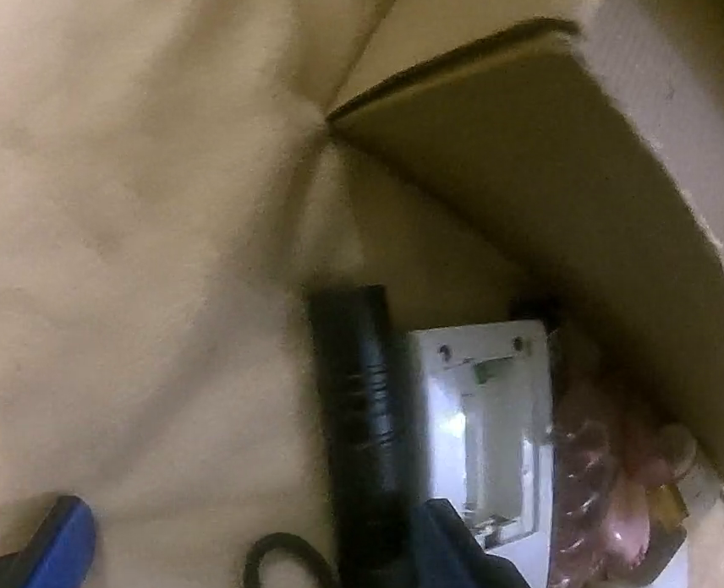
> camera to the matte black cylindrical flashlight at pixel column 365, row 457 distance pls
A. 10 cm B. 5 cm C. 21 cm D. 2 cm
A
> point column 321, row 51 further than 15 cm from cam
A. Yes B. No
B
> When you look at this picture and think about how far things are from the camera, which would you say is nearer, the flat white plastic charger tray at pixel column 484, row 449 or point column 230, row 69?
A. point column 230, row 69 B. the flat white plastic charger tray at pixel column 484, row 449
A
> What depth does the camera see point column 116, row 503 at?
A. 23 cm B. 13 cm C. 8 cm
C
